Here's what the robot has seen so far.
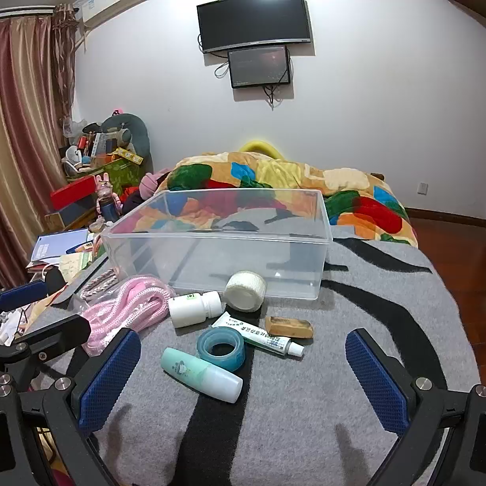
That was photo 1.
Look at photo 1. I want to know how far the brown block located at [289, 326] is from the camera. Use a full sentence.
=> The camera sees the brown block located at [289, 326] at a depth of 19.7 cm.
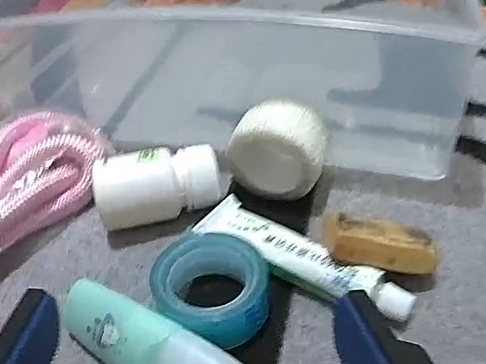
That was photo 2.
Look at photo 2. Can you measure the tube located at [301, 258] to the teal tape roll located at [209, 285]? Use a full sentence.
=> The vector from the tube located at [301, 258] to the teal tape roll located at [209, 285] has a length of 3.5 cm.
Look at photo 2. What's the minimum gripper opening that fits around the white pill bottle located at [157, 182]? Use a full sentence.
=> To grasp the white pill bottle located at [157, 182], the gripper must open about 2.9 cm.
